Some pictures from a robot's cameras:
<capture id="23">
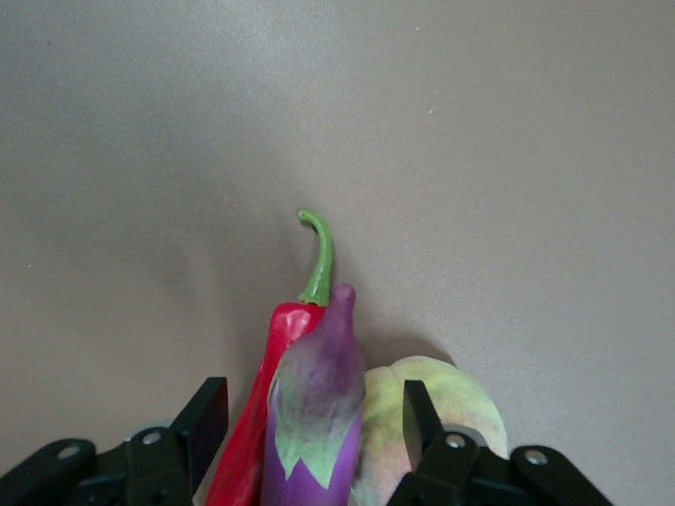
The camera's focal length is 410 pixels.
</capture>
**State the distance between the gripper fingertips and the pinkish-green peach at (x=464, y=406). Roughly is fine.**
Estimated at 6 cm.

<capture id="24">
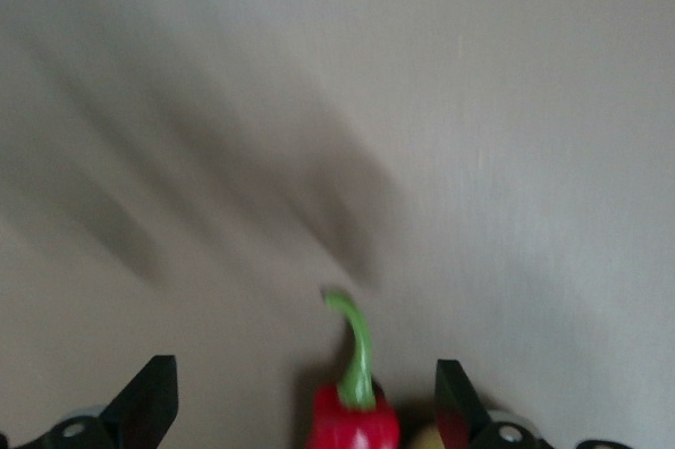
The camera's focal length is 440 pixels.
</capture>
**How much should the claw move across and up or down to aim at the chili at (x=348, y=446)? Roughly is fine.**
Roughly 2 cm to the right and 4 cm down.

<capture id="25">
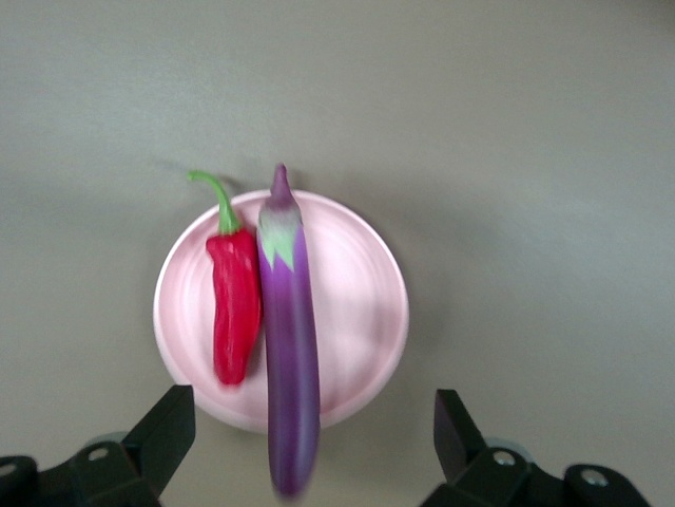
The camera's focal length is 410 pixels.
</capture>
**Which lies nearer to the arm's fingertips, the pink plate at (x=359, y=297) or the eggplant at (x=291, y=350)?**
It's the eggplant.

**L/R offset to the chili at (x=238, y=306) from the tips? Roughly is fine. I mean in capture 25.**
For the chili at (x=238, y=306): 7 cm to the left.

